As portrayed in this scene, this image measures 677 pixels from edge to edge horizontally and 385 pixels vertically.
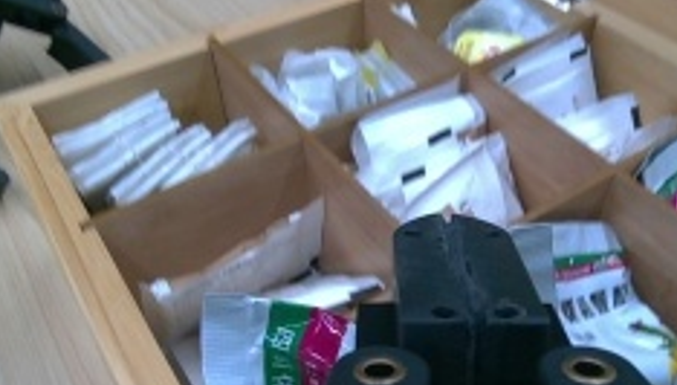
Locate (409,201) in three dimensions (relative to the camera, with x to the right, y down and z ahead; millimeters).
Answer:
(23, 3, 201)

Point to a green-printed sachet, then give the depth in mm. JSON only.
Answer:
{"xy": [267, 363], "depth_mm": 124}

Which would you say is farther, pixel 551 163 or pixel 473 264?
pixel 551 163

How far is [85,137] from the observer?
0.719 feet

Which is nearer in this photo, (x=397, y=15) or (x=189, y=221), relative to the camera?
(x=189, y=221)

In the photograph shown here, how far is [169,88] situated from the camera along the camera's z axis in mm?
248

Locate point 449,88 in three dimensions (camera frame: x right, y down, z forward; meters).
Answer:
(0.041, -0.038, 0.228)

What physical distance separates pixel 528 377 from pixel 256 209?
146 mm

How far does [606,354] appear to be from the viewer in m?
0.07

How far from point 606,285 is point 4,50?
367 millimetres

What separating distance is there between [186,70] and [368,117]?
7.9 cm

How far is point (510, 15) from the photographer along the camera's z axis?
27.4 centimetres

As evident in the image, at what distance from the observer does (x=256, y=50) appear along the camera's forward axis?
25.9 centimetres

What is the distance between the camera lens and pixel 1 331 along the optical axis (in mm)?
248

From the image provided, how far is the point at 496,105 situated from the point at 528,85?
0.086 ft

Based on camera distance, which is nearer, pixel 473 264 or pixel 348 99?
pixel 473 264

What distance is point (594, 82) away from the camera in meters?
0.26

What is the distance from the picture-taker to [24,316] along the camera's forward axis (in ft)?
0.83
